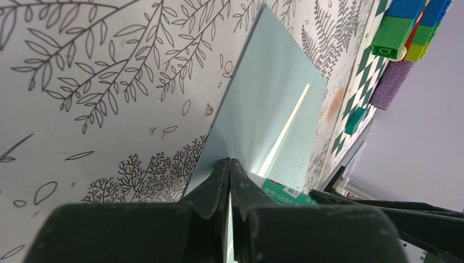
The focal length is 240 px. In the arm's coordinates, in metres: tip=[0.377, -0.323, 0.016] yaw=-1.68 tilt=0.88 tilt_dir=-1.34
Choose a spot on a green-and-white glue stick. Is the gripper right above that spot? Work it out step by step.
Green-and-white glue stick: pixel (285, 195)
Going straight down, the gripper lands at: (224, 160)
Error right in the picture ~ 0.021 m
Error up in the picture ~ -0.024 m
Picture right, in the arm's axes = (cos(yaw), sin(yaw)) = (cos(-1.68), sin(-1.68)) = (-0.109, -0.994)
Picture up, in the arm's axes = (-sin(yaw), cos(yaw)) = (0.994, -0.109)
Move = error right * picture right + error up * picture up = 0.021 * (-0.109, -0.994) + (-0.024) * (0.994, -0.109) = (-0.026, -0.018) m
Goal = tip + move = (0.377, -0.323) + (-0.026, -0.018) = (0.351, -0.341) m
Length of the move = sqrt((-0.026)**2 + (-0.018)**2) = 0.032 m
Lined up (within 0.02 m)? 0.032 >= 0.02, so no
